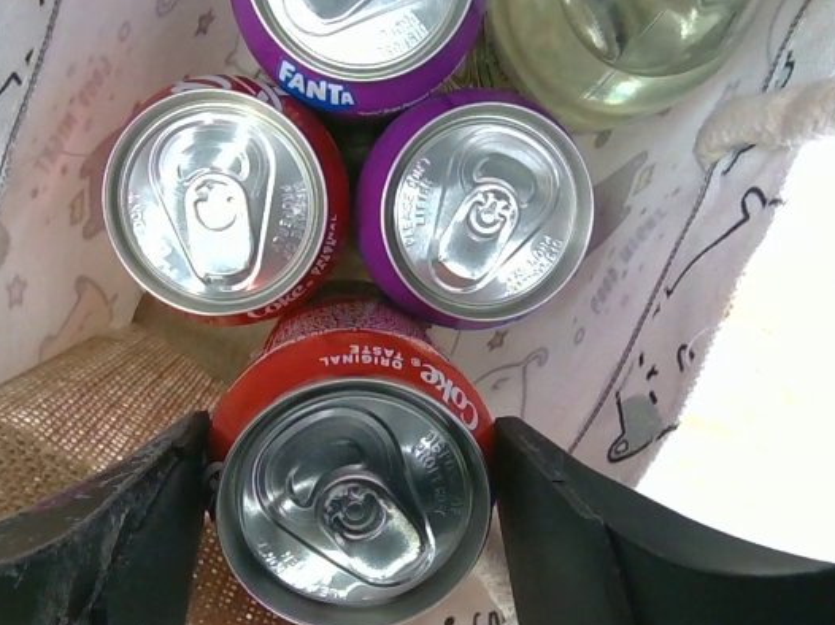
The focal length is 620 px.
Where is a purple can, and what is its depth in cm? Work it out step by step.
Pixel: (362, 30)
Opposite edges: (242, 32), (477, 32)
Apparent size = 477 - 242 = 235 px
True size ≈ 5.8 cm
Distance from the camera = focal length · true size / apparent size = 620 · 5.8 / 235 = 15.3 cm
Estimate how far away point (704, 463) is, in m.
0.30
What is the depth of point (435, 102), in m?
0.15
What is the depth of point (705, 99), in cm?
15.5
